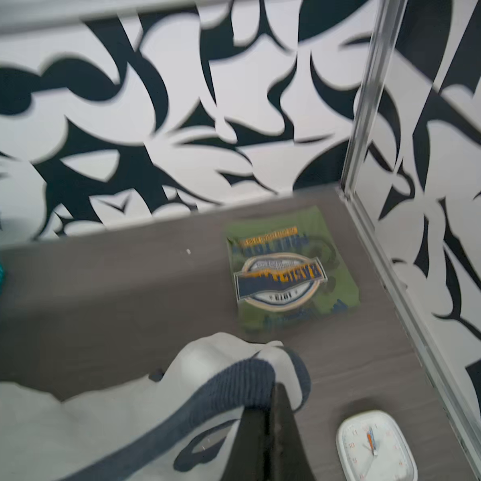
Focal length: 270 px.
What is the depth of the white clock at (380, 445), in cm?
36.8
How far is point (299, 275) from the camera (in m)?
0.52
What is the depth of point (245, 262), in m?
0.55
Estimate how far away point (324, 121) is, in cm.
59.9
